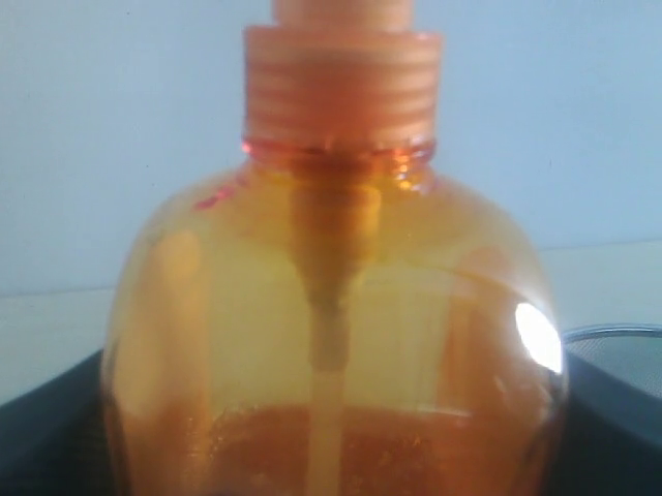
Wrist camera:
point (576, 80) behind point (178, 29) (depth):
7.6 cm
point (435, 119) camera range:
45.7 cm
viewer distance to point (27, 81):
37.8 cm
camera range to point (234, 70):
40.7 cm
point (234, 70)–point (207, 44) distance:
2.7 cm
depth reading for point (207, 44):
39.4 cm
